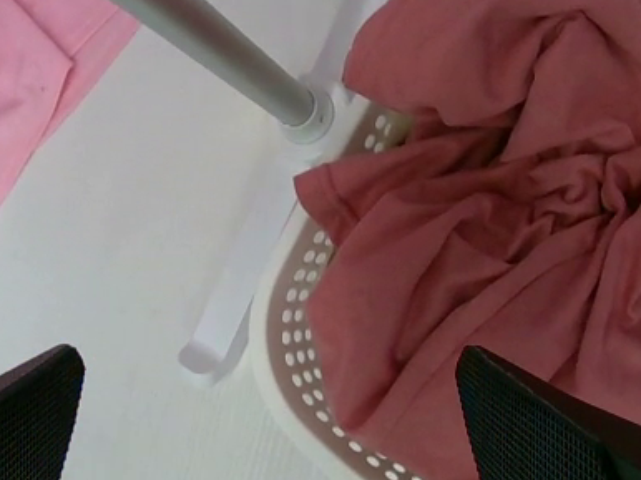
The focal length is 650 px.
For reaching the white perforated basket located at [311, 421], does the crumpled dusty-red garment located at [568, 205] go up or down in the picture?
down

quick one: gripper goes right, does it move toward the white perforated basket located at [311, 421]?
yes

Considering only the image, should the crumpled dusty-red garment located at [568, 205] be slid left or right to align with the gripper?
left

